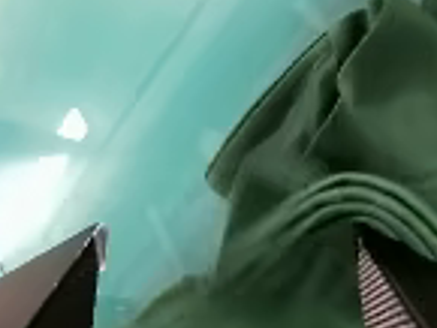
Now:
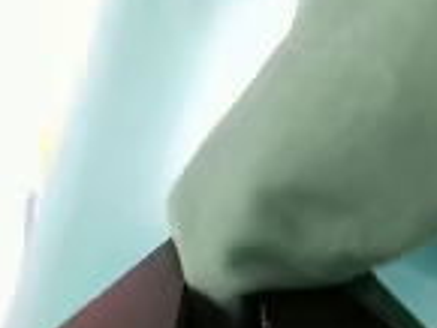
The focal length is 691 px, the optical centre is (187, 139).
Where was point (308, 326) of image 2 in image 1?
on the gripper
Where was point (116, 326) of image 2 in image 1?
on the gripper
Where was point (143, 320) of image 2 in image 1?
on the gripper
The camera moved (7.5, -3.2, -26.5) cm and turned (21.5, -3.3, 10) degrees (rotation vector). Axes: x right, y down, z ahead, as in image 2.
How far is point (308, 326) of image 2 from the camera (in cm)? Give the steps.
In image 1: it moves with the camera, so can't triangulate
Depth by eye ≈ 11.6 cm
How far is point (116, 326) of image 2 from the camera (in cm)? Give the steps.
In image 1: it moves with the camera, so can't triangulate
Depth by eye ≈ 11.2 cm
